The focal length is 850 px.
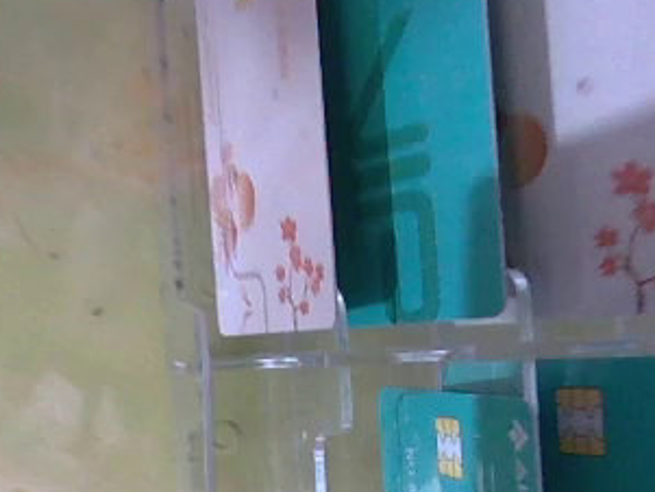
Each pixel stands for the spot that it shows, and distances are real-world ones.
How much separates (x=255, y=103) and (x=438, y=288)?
0.058m

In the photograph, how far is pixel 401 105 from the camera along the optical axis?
0.160m

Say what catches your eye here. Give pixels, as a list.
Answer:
- clear acrylic tray (249, 460)

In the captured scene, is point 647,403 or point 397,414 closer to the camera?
point 647,403

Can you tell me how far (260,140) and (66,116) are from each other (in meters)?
0.054

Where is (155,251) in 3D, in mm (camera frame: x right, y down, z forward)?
(-42, 1, 203)

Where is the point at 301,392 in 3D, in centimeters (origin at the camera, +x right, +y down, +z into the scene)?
(-0.7, 3.6, 20.6)

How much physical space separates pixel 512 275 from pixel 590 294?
1.2 cm

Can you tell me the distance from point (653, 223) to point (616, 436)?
1.32 inches

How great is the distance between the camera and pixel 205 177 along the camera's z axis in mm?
208

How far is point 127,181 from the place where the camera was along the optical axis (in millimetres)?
204

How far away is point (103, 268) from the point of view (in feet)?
0.657

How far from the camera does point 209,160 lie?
0.204 metres

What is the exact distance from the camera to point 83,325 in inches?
7.79

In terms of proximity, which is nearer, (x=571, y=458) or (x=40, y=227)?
(x=571, y=458)

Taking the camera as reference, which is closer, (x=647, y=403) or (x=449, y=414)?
(x=647, y=403)

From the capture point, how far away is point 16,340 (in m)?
0.194

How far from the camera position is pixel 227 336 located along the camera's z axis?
0.197 m
